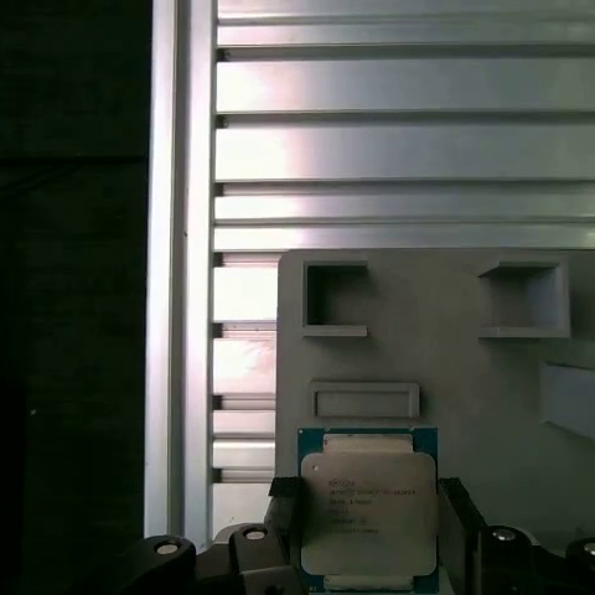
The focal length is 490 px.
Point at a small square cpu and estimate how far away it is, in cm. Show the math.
Location: (370, 533)
Endpoints: (306, 511), (435, 510)
Size in pixels = √((435 - 306)² + (511 - 510)²) = 129 px
Real size ≈ 4.0 cm
Distance = focal length · real size / size in pixels = 490 · 4.0 / 129 = 15.2 cm
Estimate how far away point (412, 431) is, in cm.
16.6
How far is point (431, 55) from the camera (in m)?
0.283
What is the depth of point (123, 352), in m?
1.105
